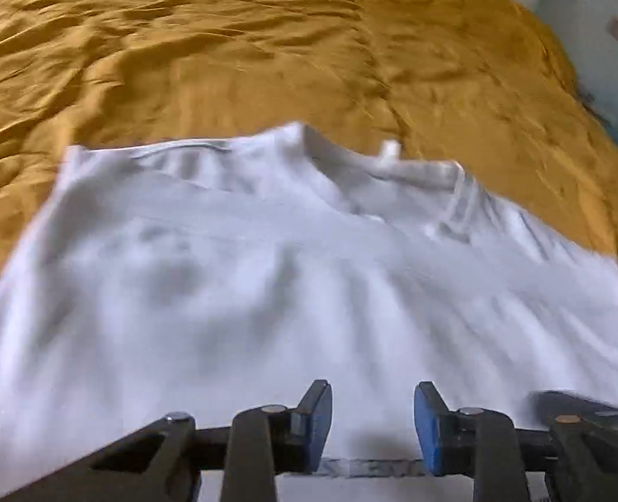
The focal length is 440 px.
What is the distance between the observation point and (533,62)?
4.104 ft

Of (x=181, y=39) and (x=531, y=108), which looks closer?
(x=181, y=39)

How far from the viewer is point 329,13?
872 mm

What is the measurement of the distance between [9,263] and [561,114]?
3.386 feet

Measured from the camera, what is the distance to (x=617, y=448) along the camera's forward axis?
2.61 inches

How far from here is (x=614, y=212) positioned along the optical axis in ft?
1.68

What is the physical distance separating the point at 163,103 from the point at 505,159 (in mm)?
423

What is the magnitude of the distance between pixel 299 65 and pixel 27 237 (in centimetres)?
45.6

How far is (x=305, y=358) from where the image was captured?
0.21m

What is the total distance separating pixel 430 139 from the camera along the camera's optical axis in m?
0.51

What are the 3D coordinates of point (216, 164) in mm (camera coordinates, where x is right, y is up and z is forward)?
(-72, 67, 331)

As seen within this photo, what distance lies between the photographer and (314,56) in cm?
62.3

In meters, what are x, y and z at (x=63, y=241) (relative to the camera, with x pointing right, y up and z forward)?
(-0.136, 0.007, 0.215)

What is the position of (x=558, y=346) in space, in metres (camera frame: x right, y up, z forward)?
(0.169, -0.065, 0.261)

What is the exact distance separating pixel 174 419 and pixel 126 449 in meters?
0.02

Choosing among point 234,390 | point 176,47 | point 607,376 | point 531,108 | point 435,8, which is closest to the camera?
point 234,390

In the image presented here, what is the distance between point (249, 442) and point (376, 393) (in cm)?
12.7

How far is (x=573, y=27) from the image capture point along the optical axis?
1.51 metres

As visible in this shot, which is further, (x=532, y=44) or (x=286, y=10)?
(x=532, y=44)

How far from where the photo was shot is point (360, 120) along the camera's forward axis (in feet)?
1.58

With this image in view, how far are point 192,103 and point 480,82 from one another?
60.5cm

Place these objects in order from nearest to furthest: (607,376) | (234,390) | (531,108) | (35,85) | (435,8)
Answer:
1. (234,390)
2. (607,376)
3. (35,85)
4. (531,108)
5. (435,8)

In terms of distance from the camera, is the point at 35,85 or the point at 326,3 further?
the point at 326,3
